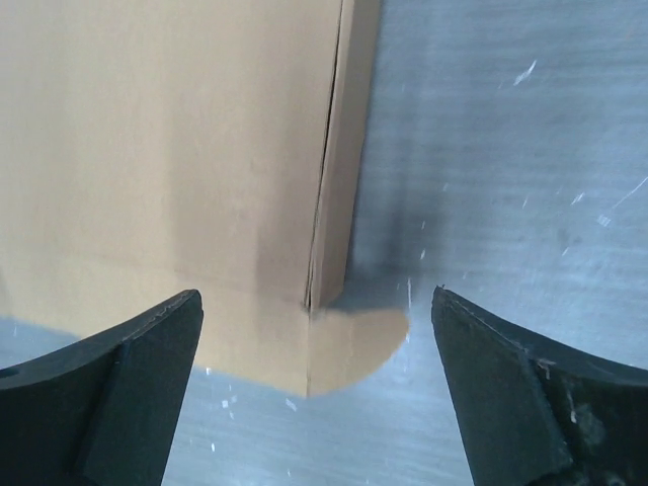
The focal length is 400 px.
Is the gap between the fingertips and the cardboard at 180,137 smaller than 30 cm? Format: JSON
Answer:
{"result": true}
